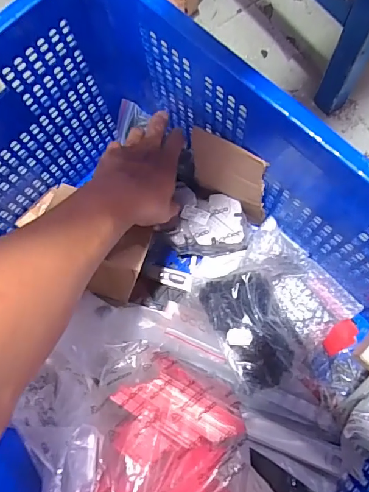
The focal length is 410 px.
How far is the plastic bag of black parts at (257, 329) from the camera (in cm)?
52.7
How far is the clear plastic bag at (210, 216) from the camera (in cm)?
57.8
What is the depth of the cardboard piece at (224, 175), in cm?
52.6
